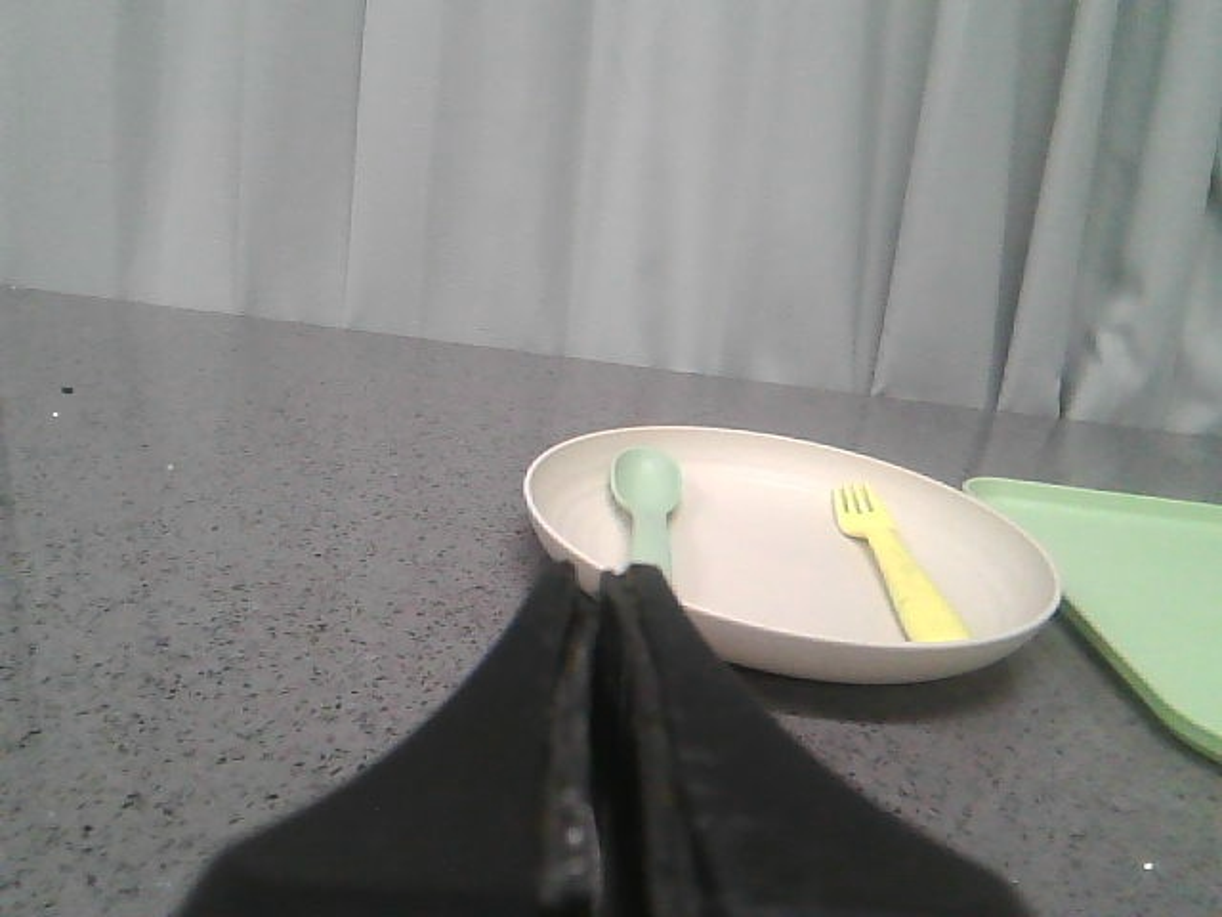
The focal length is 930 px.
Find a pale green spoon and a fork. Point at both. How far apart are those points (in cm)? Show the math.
Pale green spoon: at (644, 499), depth ~ 44.1 cm
Fork: at (896, 564), depth ~ 40.9 cm
Difference across the image ~ 11.1 cm
Depth difference = 44.1 - 40.9 = 3.2 cm
Distance = sqrt(difference across the image**2 + depth difference**2) = sqrt(11.1**2 + 3.2**2) = 11.6 cm
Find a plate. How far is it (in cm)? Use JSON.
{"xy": [764, 639], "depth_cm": 30.6}
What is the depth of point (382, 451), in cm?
50.5
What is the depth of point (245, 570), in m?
0.360
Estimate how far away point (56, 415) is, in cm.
49.8
